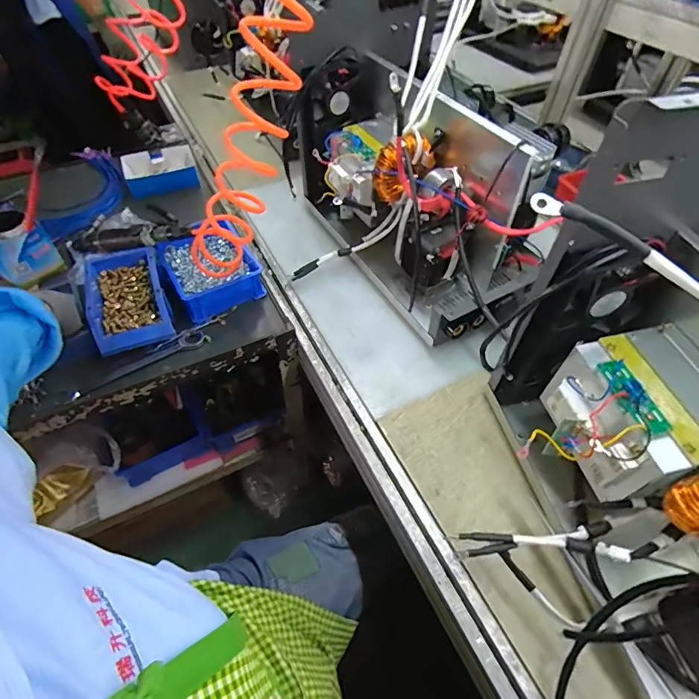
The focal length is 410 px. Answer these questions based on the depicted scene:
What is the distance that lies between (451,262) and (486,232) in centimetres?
9.7

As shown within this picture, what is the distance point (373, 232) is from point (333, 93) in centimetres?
27.2

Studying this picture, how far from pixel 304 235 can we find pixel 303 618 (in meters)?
0.801

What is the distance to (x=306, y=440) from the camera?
120.7 centimetres

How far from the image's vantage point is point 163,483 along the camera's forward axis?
99.8 centimetres

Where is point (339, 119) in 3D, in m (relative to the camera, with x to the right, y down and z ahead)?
(-0.020, -0.467, 0.841)

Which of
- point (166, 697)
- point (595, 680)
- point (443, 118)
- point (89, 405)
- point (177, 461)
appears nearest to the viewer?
point (166, 697)

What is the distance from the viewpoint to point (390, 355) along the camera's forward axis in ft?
2.322

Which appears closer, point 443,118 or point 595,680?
point 595,680

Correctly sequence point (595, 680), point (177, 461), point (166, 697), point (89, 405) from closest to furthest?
point (166, 697) → point (595, 680) → point (89, 405) → point (177, 461)

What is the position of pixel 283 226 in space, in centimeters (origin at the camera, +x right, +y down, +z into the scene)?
(-16.0, -29.7, 100.2)

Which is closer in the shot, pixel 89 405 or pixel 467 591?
pixel 467 591

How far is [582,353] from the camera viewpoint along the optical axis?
1.806ft

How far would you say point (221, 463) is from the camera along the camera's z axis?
3.340 feet

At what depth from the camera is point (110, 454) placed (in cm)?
86.6

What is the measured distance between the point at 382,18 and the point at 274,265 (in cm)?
49.8

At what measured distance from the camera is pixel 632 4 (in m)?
0.709

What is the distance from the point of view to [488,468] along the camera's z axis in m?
0.589

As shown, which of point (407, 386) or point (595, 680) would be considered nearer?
point (595, 680)

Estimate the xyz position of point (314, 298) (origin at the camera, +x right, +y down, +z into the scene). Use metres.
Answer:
(-0.072, -0.104, 0.844)

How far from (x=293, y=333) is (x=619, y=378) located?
1.586 ft

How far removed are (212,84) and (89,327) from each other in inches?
45.50

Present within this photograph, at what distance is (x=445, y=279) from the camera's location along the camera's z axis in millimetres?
777
